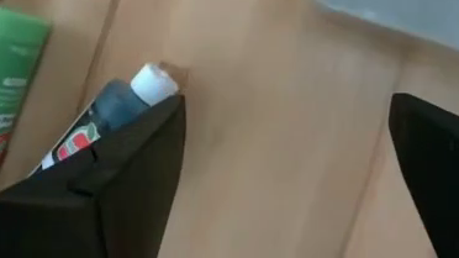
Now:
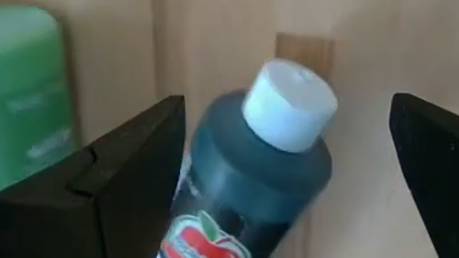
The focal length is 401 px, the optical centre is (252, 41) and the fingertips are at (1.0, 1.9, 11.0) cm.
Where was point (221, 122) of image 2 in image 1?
[118, 84]
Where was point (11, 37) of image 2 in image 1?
[27, 17]
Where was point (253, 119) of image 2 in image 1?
[134, 85]
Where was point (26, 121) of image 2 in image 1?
[11, 63]
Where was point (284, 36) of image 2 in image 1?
[164, 62]
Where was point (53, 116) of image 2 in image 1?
[23, 68]
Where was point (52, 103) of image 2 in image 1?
[27, 60]
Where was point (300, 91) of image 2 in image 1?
[161, 79]
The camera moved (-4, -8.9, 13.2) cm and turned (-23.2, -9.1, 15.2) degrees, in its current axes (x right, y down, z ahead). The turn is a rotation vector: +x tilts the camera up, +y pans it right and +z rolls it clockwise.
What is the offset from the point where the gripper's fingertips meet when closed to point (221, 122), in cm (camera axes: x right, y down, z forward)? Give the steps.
Same point in image 1: (118, 84)
Lens distortion: small
With the camera's turn undone = (118, 84) rotated by (23.2, 9.1, -15.2) degrees = (178, -53)
Disparity in y = -53 − 122 = -175 px
Pixels from centre = -53 − 41 = -94 px
Depth = (focal length × move down − pixels from centre × move ahead) ÷ disparity = (401 × (-8.9) − (-94) × 13.2) ÷ (-175) = (-3568.9 − (-1240.8)) ÷ (-175) = -2328.1 ÷ (-175) = 13.3 cm
Right of the camera = (x − centre x) × depth ÷ focal length = (221 − 252) × 13.3 ÷ 401 = -1.0 cm
Down from the camera = (y − centre y) × depth ÷ focal length = (122 − 41) × 13.3 ÷ 401 = 2.7 cm
Offset = (right, down, depth) − fingertips = (-1.0, 2.7, 13.3) − (1.0, 1.9, 11.0) = (-2.0, 0.8, 2.3) cm
Is that point where the fingertips would close? no
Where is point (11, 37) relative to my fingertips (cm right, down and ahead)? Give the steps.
Same point in image 1: (27, 17)
Lens distortion: small
With the camera's turn undone = (27, 17) rotated by (23.2, 9.1, -15.2) degrees = (71, -94)
Disparity in y = -94 − 37 = -131 px
Pixels from centre = -94 − 41 = -135 px
Depth = (focal length × move down − pixels from centre × move ahead) ÷ disparity = (401 × (-8.9) − (-135) × 13.2) ÷ (-131) = (-3568.9 − (-1782)) ÷ (-131) = -1786.9 ÷ (-131) = 13.6 cm
Right of the camera = (x − centre x) × depth ÷ focal length = (11 − 252) × 13.6 ÷ 401 = -8.2 cm
Down from the camera = (y − centre y) × depth ÷ focal length = (37 − 41) × 13.6 ÷ 401 = -0.1 cm
Offset = (right, down, depth) − fingertips = (-8.2, -0.1, 13.6) − (1.0, 1.9, 11.0) = (-9.2, -2.0, 2.6) cm
Is that point where the fingertips would close? no
